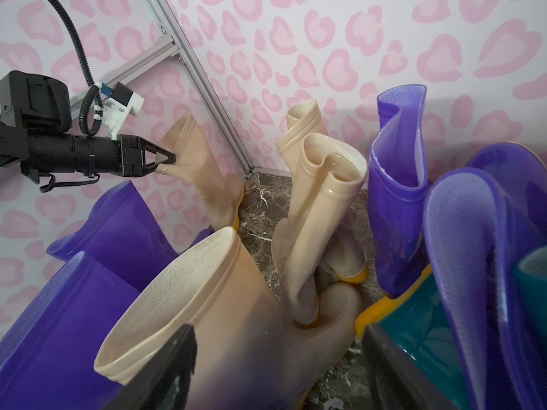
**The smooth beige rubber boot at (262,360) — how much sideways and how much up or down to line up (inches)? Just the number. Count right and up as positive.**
-0.6, -5.8

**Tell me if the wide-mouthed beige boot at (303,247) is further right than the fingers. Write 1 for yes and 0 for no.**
1

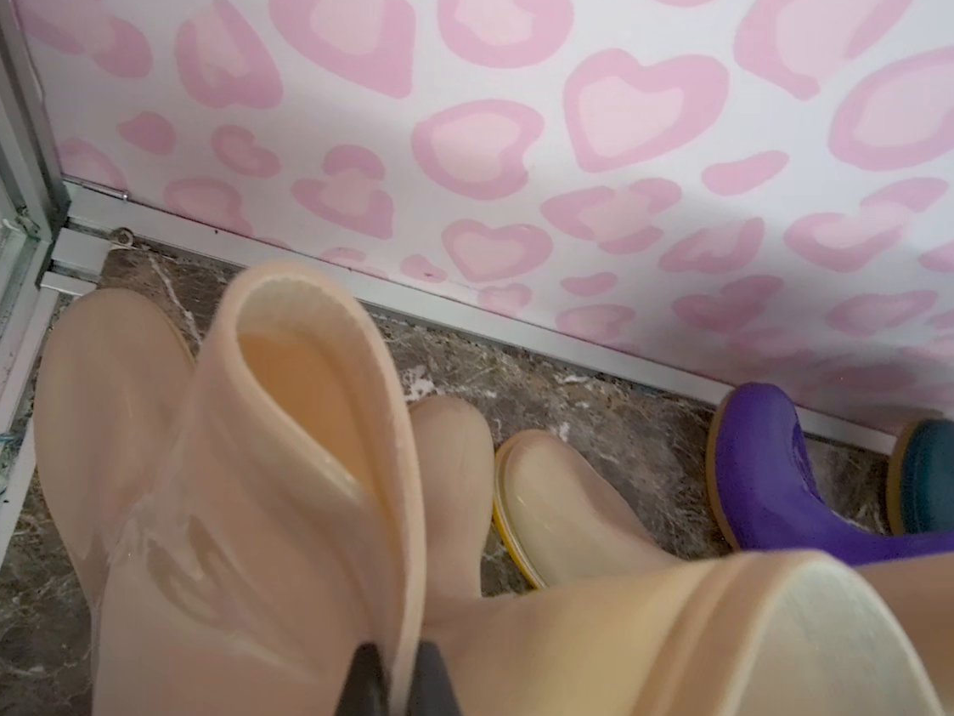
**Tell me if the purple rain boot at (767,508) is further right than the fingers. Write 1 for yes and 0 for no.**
1

